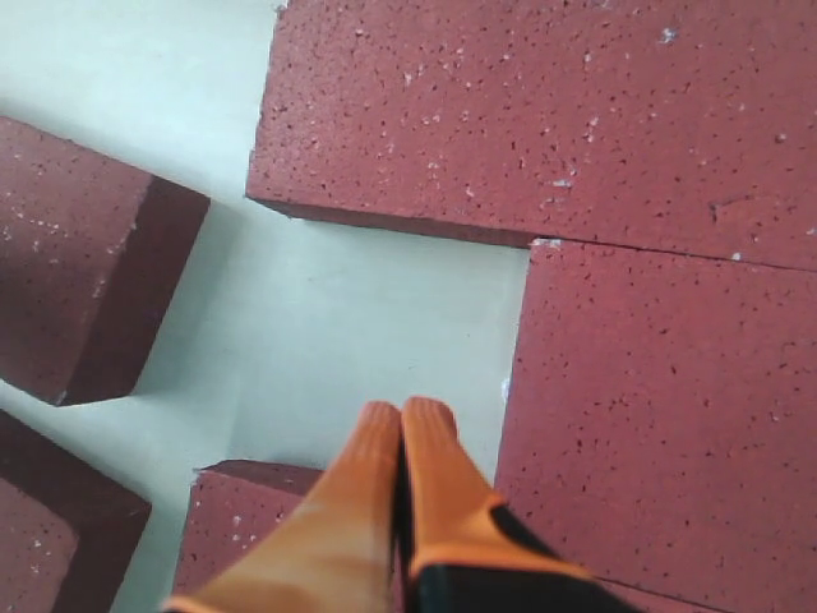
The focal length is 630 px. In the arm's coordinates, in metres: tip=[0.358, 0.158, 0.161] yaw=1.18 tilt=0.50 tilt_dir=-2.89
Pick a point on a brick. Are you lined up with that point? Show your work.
Brick: at (656, 452)
Going straight down, the gripper lands at: (502, 376)
Error right in the picture ≈ 0.055 m
Error up in the picture ≈ -0.024 m
Picture right, in the arm's axes = (cos(yaw), sin(yaw)) = (cos(1.18), sin(1.18)) = (0.381, 0.925)
Picture up, in the arm's axes = (-sin(yaw), cos(yaw)) = (-0.925, 0.381)
Move = error right × picture right + error up × picture up = 0.055 × (0.381, 0.925) + (-0.024) × (-0.925, 0.381) = (0.043, 0.042) m
Goal = tip + move = (0.358, 0.158) + (0.043, 0.042) = (0.401, 0.200) m
Distance to move = √(0.043² + 0.042²) = 0.060 m
Lined up (within 0.02 m)? 0.060 ≥ 0.02, so no
